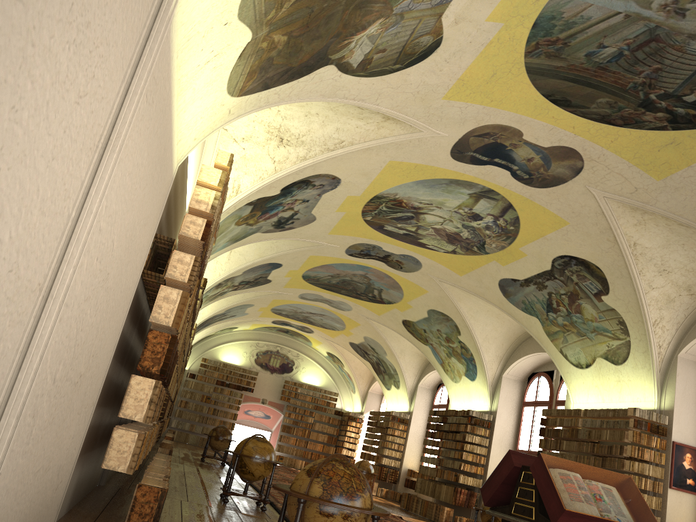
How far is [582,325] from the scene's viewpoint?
15.5 meters

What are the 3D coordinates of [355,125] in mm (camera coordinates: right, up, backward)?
(128, 2655, -10835)

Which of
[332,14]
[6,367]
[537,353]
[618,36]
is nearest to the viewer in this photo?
[6,367]

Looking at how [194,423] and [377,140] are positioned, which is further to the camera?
[194,423]

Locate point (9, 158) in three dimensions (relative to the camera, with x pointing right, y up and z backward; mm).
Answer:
(-1367, 462, -2437)

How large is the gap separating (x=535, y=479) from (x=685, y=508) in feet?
27.2

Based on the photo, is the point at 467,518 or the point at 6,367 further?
the point at 467,518

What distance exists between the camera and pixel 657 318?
13.5 meters

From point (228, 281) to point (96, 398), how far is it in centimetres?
1409

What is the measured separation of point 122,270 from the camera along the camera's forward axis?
5.46 meters

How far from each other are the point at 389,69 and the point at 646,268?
303 inches

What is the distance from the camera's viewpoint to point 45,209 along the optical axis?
10.1ft

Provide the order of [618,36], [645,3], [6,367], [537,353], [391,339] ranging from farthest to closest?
[391,339], [537,353], [618,36], [645,3], [6,367]

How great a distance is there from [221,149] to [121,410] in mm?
5835

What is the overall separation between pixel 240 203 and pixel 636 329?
370 inches

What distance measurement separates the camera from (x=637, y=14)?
300 inches

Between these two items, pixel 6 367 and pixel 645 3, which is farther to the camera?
pixel 645 3

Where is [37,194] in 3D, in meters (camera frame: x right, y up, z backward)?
(-1.49, 0.38, -2.89)

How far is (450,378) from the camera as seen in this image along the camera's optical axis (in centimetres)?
2389

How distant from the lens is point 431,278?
63.1ft

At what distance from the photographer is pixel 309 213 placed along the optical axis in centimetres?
1499

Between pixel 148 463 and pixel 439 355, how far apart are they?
39.1ft

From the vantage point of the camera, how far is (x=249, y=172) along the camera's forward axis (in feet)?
37.8
